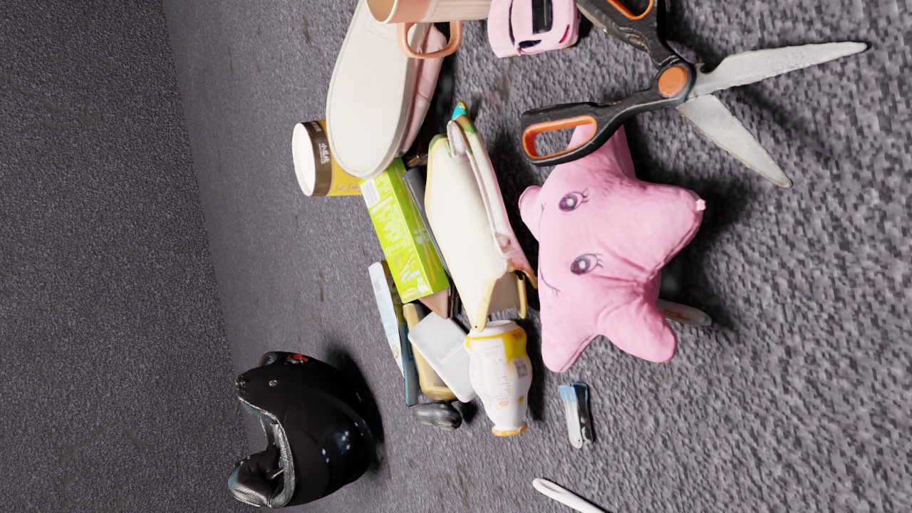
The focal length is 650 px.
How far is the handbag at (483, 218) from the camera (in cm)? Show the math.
Edges: (449, 121), (523, 317)
Physical size: about 18.8 cm
Size in the image = sqrt((523 - 449)^2 + (317 - 121)^2) = 210 px
Depth = focal length * physical size / size in the image = 650 * 18.8 / 210 = 58.2 cm
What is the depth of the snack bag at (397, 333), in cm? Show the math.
Edges: (377, 261), (416, 403)
Physical size: about 19.5 cm
Size in the image = sqrt((416 - 377)^2 + (403 - 261)^2) = 147 px
Depth = focal length * physical size / size in the image = 650 * 19.5 / 147 = 86.2 cm
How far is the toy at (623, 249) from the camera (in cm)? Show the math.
Edges: (621, 126), (621, 350)
Physical size: about 15.9 cm
Size in the image = 350 - 126 = 224 px
Depth = focal length * physical size / size in the image = 650 * 15.9 / 224 = 46.1 cm
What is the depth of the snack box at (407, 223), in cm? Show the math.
Edges: (380, 173), (428, 296)
Physical size: about 15.1 cm
Size in the image = sqrt((428 - 380)^2 + (296 - 173)^2) = 132 px
Depth = focal length * physical size / size in the image = 650 * 15.1 / 132 = 74.4 cm
